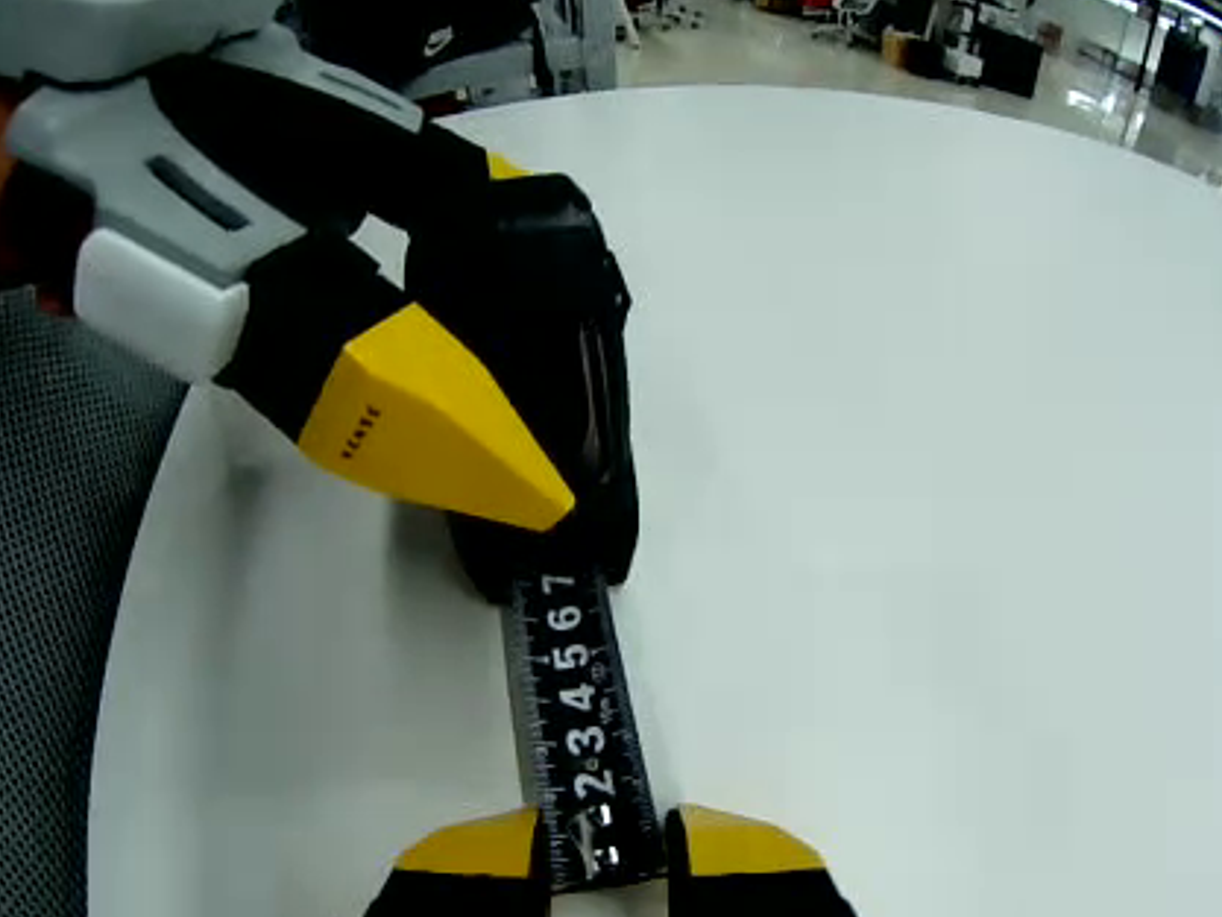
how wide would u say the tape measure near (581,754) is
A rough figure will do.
0.02m
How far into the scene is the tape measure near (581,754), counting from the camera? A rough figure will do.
0.11m
